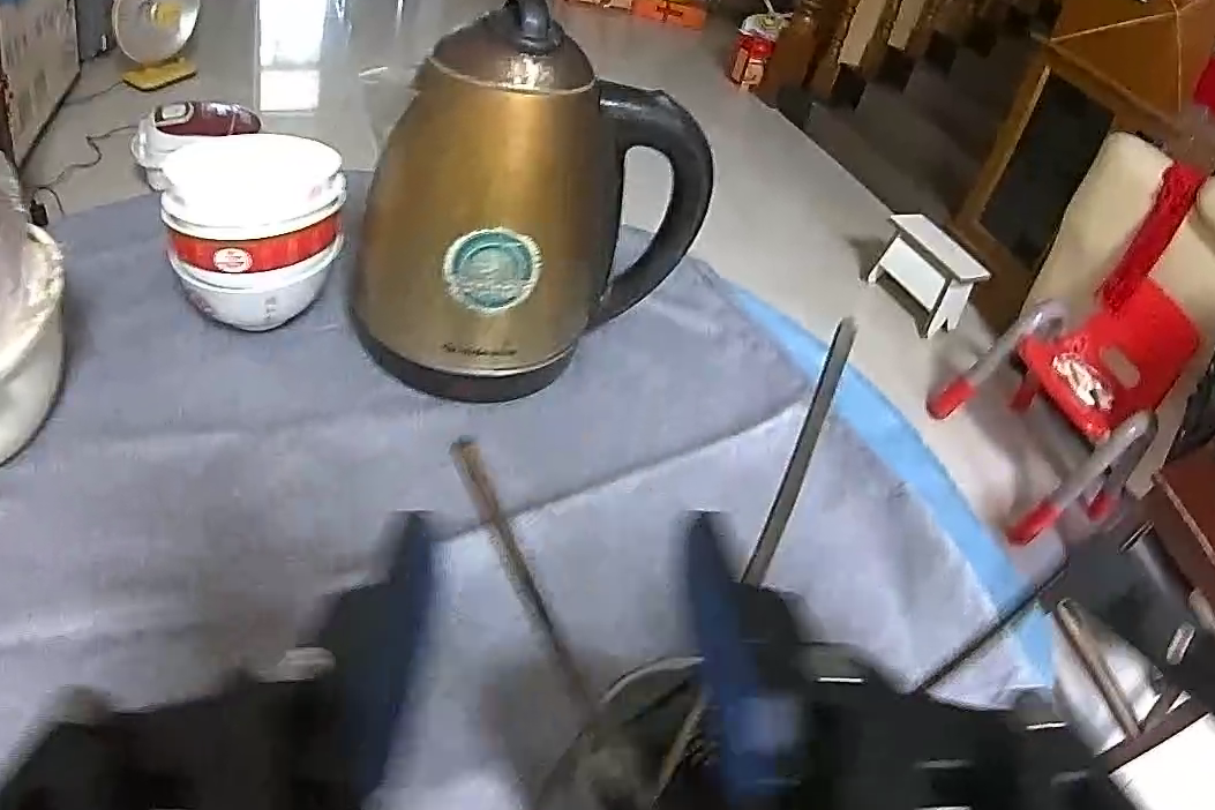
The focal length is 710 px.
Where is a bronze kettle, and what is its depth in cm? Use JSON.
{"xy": [509, 217], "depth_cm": 37.6}
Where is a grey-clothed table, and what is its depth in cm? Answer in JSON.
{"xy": [94, 517], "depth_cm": 32.2}
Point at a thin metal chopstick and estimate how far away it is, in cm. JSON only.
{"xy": [515, 563], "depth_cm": 36.6}
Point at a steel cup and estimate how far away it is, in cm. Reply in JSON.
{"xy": [595, 771], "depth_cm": 20.0}
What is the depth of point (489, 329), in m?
0.411
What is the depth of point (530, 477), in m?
0.414
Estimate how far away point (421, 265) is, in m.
0.393
